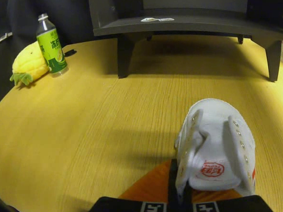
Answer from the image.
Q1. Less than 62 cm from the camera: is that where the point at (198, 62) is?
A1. yep

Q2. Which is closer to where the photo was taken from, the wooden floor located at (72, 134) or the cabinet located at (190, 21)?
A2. cabinet

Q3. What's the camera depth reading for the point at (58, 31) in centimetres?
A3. 57.8

